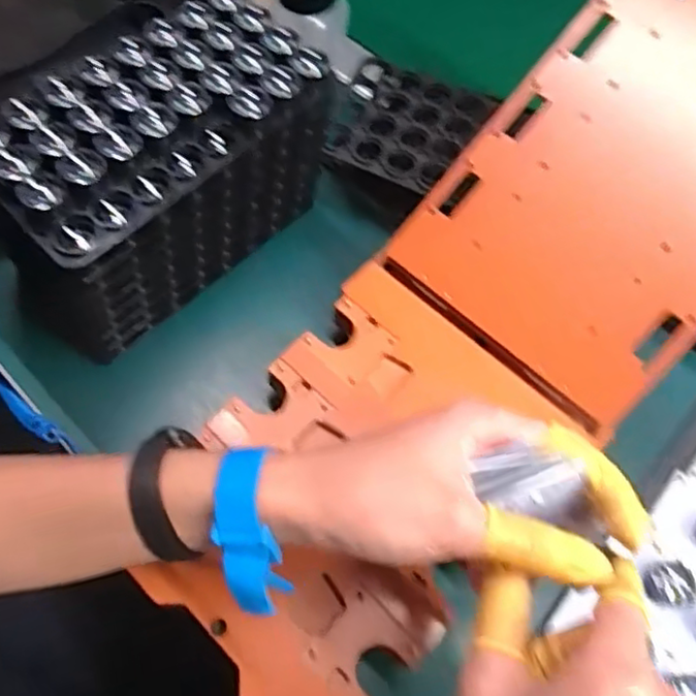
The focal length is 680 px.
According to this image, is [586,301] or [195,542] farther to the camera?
[586,301]

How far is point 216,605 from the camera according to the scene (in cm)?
34.3

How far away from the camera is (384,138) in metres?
0.466

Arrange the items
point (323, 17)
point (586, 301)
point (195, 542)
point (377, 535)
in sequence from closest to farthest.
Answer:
point (377, 535) → point (195, 542) → point (586, 301) → point (323, 17)

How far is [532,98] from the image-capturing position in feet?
1.365

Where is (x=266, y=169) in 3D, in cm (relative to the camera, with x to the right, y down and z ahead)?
(-5.1, -10.8, 39.8)

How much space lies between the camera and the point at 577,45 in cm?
41.3

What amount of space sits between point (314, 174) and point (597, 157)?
173 millimetres

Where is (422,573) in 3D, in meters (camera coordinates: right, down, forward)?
(0.035, 0.115, 0.371)

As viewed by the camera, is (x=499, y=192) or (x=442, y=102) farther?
(x=442, y=102)

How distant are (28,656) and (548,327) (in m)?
0.447

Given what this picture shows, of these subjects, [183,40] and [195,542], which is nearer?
[195,542]

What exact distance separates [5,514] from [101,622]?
26.3 centimetres

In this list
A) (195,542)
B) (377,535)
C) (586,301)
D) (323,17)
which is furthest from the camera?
(323,17)

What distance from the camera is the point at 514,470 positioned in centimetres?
29.7

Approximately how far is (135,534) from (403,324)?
7.99 inches

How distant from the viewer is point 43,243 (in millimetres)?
312

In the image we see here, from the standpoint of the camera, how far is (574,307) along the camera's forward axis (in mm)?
405

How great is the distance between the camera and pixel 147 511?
0.988 feet

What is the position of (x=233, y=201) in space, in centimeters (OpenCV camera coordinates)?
(-7.0, -8.8, 39.3)

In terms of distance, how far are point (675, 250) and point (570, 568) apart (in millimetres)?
200

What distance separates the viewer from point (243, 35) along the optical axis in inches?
14.70

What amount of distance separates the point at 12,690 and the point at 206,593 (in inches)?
10.65
